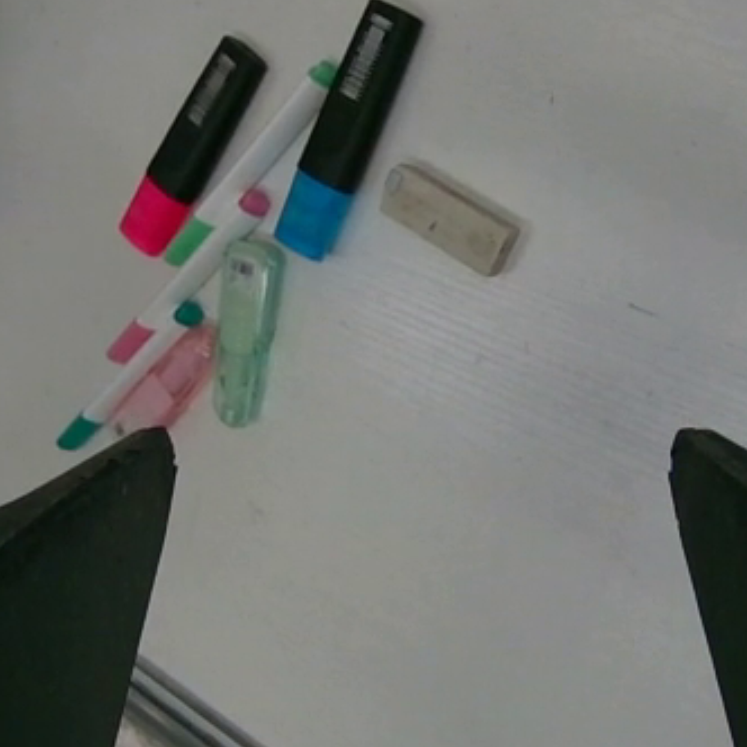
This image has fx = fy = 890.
Someone wants to drag the blue-capped black marker at [376, 59] to the pink-topped marker at [250, 210]. Do they drag it right or left in the picture?
left
Which way does the blue-capped black marker at [376, 59] have to go in the picture to reach the pink-topped marker at [250, 210]? Up or down?
down
